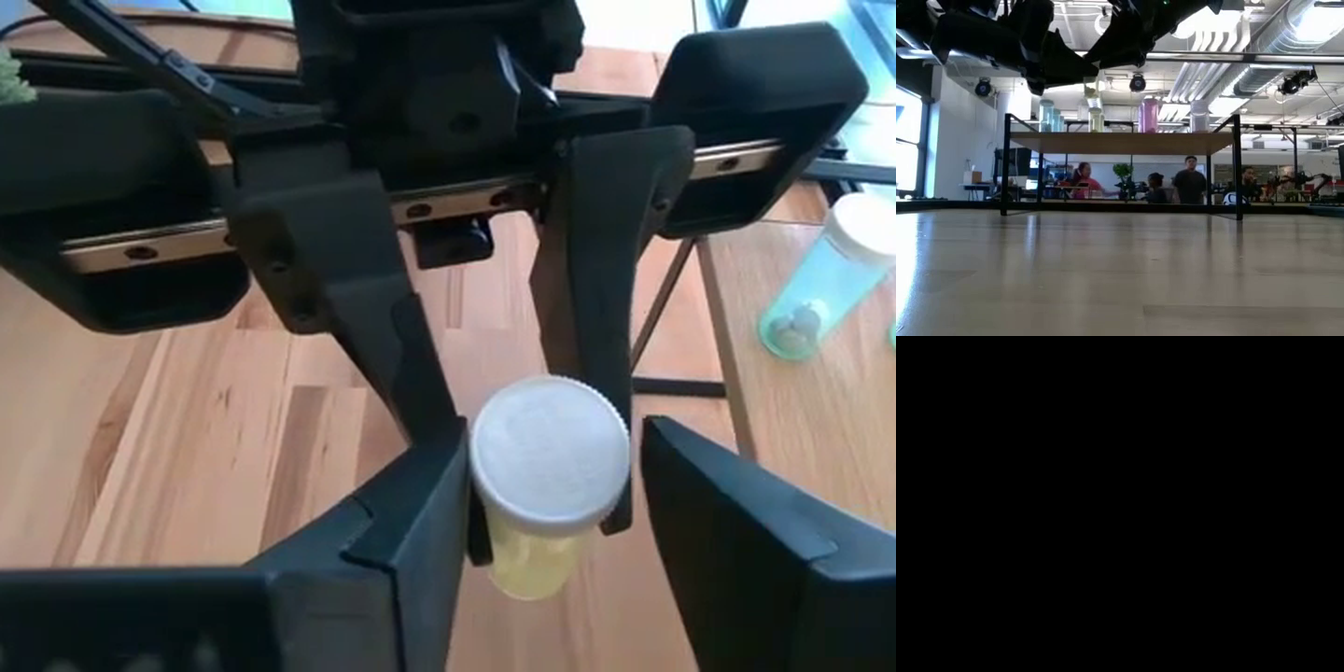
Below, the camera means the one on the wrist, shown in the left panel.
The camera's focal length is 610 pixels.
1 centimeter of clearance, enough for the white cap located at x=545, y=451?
no

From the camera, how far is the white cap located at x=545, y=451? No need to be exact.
Somewhere near 10 centimeters.

